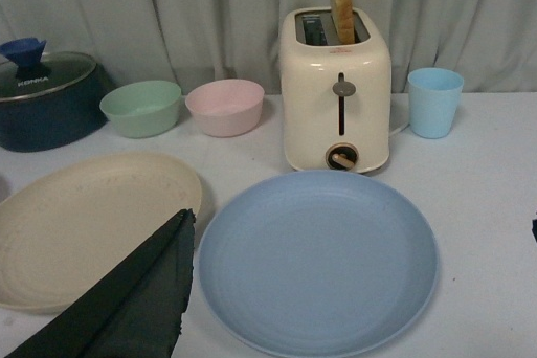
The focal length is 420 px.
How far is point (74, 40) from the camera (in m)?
0.673
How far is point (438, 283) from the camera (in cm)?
39.0
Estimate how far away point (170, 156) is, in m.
0.532
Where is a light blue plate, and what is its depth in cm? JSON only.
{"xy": [318, 262], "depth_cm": 40.7}
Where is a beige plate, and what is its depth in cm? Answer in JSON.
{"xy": [60, 232], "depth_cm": 45.0}
